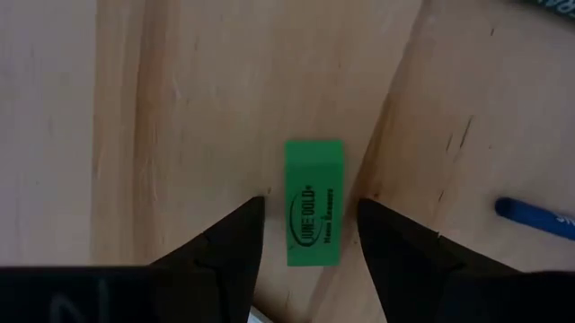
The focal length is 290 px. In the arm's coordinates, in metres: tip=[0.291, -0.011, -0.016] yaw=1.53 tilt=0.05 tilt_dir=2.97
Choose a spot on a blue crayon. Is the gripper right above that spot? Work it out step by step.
Blue crayon: at (535, 220)
Where the gripper would land: (316, 214)
Error right in the image ≈ 0.082 m
Error up in the image ≈ -0.002 m
Image right, in the arm's axes = (cos(yaw), sin(yaw)) = (cos(1.53), sin(1.53)) = (0.041, 0.999)
Image up, in the arm's axes = (-sin(yaw), cos(yaw)) = (-0.999, 0.041)
Move = error right * image right + error up * image up = 0.082 * (0.041, 0.999) + (-0.002) * (-0.999, 0.041) = (0.005, 0.082) m
Target = tip + move = (0.291, -0.011) + (0.005, 0.082) = (0.296, 0.071) m
Distance to move = sqrt(0.005^2 + 0.082^2) = 0.082 m
Lined up (within 0.02 m)? 0.082 >= 0.02, so no
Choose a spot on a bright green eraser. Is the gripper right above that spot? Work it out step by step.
Bright green eraser: at (314, 202)
Where the gripper would land: (316, 214)
Error right in the image ≈ -0.002 m
Error up in the image ≈ 0.008 m
Image right, in the arm's axes = (cos(yaw), sin(yaw)) = (cos(1.53), sin(1.53)) = (0.041, 0.999)
Image up, in the arm's axes = (-sin(yaw), cos(yaw)) = (-0.999, 0.041)
Move = error right * image right + error up * image up = -0.002 * (0.041, 0.999) + 0.008 * (-0.999, 0.041) = (-0.008, -0.002) m
Target = tip + move = (0.291, -0.011) + (-0.008, -0.002) = (0.283, -0.013) m
Distance to move = sqrt((-0.008)^2 + (-0.002)^2) = 0.008 m
Lined up (within 0.02 m)? 0.008 < 0.02, so yes
